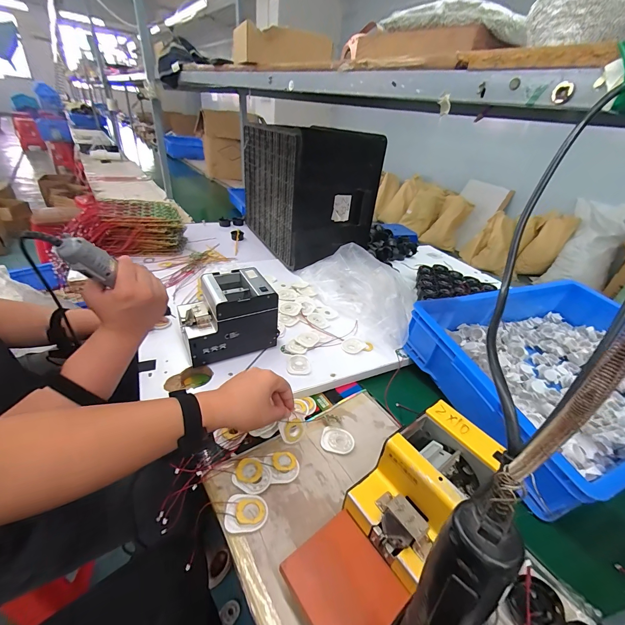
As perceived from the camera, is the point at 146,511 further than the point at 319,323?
No

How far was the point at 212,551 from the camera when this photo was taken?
93.9 centimetres

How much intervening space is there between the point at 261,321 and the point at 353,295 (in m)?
0.32

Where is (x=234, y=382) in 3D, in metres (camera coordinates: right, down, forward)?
(-0.113, 0.101, 0.442)

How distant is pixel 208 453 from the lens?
495 millimetres

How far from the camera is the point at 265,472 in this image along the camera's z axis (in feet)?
1.55

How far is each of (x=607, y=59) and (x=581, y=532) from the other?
0.79 m

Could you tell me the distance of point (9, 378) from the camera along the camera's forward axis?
0.52 m

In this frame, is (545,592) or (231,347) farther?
(231,347)

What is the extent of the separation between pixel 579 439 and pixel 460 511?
48.1 centimetres

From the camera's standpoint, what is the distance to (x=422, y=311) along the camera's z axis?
672 mm

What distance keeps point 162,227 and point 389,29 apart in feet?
2.71

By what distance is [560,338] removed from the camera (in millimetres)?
778

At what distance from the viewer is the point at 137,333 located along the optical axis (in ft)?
1.55

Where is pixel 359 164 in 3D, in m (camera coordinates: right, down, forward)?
(0.142, -0.445, 0.917)

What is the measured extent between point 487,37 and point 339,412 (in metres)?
0.64

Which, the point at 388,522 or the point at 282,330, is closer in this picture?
the point at 388,522

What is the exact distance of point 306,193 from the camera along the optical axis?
92.8cm

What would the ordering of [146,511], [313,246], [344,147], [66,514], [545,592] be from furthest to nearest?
[313,246] → [344,147] → [146,511] → [66,514] → [545,592]

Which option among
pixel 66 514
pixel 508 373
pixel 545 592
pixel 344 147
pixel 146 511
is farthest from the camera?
pixel 344 147

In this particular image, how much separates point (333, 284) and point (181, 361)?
444 mm

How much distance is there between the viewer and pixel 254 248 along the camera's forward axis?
3.830 ft

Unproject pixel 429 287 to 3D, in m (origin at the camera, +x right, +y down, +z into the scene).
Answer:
(0.355, -0.077, 0.925)
